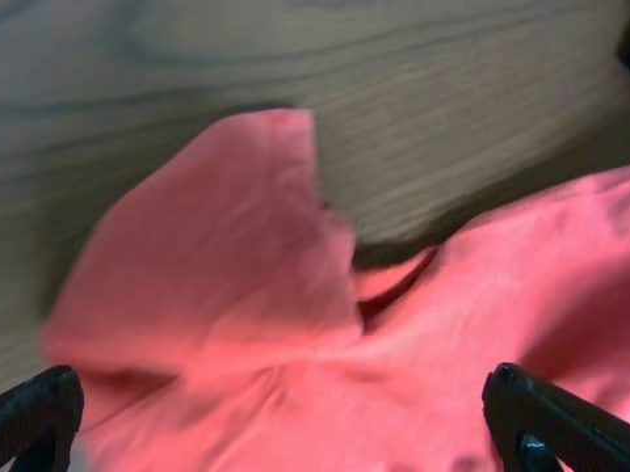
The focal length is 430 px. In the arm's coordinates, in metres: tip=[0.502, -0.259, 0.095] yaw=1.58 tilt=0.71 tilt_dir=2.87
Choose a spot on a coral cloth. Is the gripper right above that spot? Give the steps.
Coral cloth: pixel (265, 361)
Spot straight below the gripper: (239, 363)
Error right in the picture ~ 0.010 m
Error up in the picture ~ 0.001 m
Picture right, in the arm's axes = (cos(yaw), sin(yaw)) = (cos(1.58), sin(1.58)) = (-0.009, 1.000)
Picture up, in the arm's axes = (-sin(yaw), cos(yaw)) = (-1.000, -0.009)
Move = error right * picture right + error up * picture up = 0.010 * (-0.009, 1.000) + 0.001 * (-1.000, -0.009) = (-0.001, 0.010) m
Target = tip + move = (0.502, -0.259) + (-0.001, 0.010) = (0.501, -0.249) m
Distance to move = sqrt((-0.001)**2 + 0.010**2) = 0.010 m
Lined up (within 0.02 m)? 0.010 < 0.02, so yes
